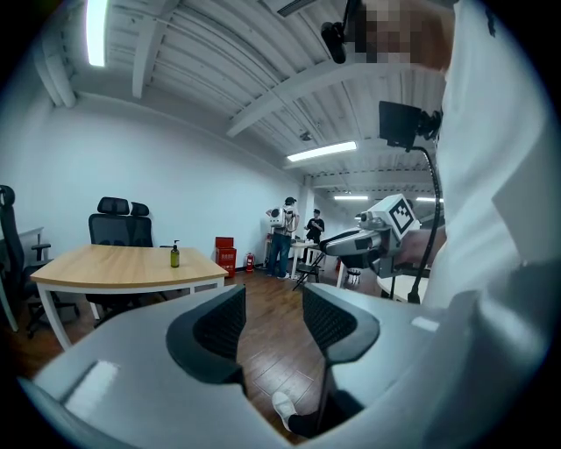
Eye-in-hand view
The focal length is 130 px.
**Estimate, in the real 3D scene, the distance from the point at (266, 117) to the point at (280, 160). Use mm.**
Around 1059 millimeters.

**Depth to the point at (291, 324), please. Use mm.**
Around 990 millimeters.

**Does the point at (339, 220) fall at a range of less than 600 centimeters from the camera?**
Yes.

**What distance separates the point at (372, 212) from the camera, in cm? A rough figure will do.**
Around 24 centimeters.

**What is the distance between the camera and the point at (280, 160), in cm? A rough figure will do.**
Around 267 centimeters.

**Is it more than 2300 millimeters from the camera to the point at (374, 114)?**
No.

